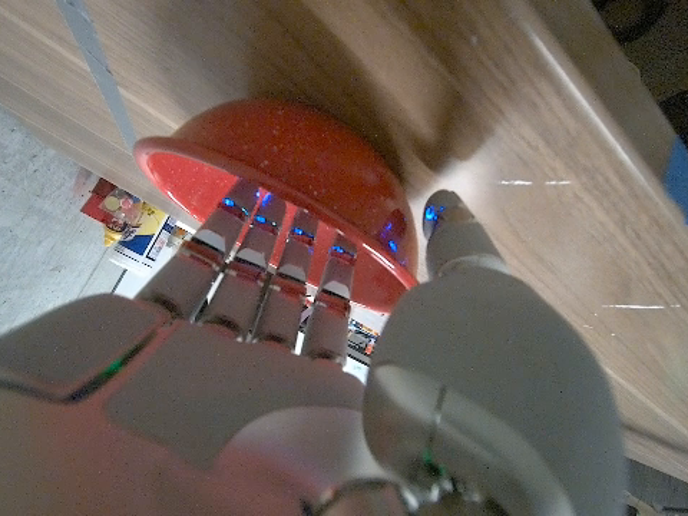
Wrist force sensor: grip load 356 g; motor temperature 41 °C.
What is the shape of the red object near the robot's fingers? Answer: It is rounded and hollow, with a wide circular rim.
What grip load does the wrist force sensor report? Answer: The reported grip load is 356 g.
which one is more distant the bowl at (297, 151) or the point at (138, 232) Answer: point at (138, 232)
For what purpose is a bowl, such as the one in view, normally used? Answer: Holding or serving food
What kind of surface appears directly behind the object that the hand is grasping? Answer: A wood-grain surface
